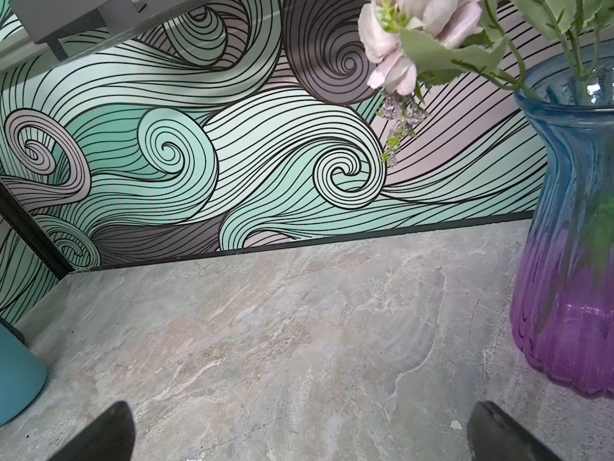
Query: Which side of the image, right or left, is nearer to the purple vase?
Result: right
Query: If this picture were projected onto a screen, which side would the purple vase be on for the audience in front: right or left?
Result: right
